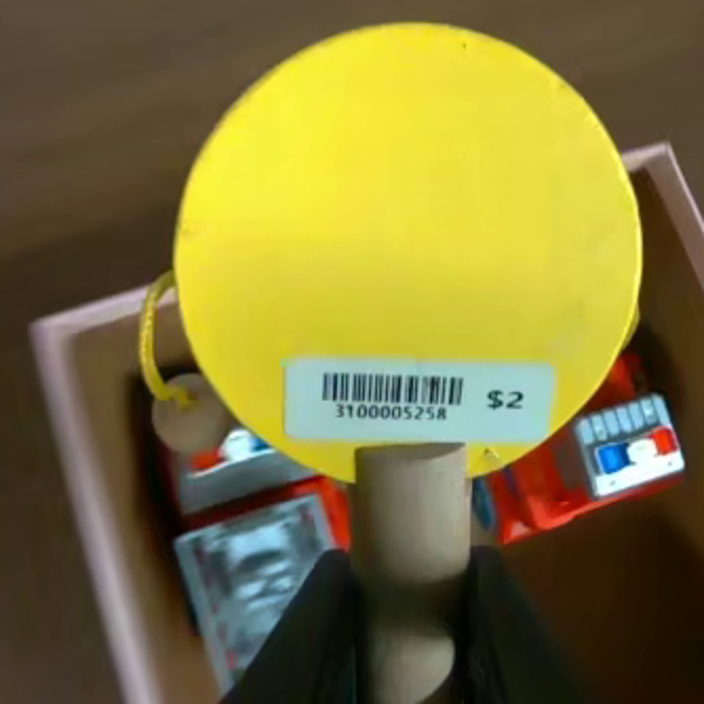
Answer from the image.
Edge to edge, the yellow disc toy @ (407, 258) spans 5 cm.
